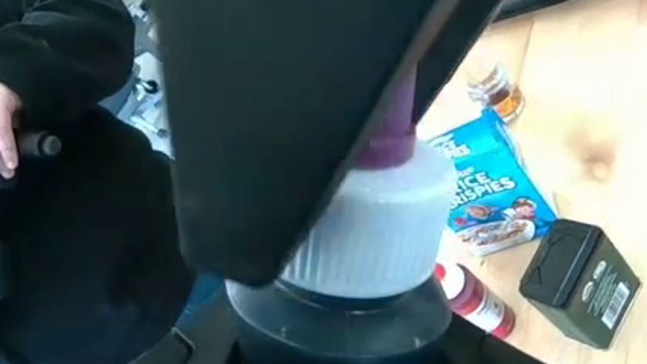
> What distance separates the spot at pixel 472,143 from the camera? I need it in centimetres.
Approximately 35.6 cm
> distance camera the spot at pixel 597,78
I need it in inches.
Approximately 18.7 in
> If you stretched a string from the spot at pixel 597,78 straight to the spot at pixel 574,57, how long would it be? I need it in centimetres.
Approximately 3.9 cm
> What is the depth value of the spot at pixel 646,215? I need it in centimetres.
Approximately 38.5 cm
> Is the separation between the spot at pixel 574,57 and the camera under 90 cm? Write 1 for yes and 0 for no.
1
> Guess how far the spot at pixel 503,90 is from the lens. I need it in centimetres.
Approximately 49.3 cm
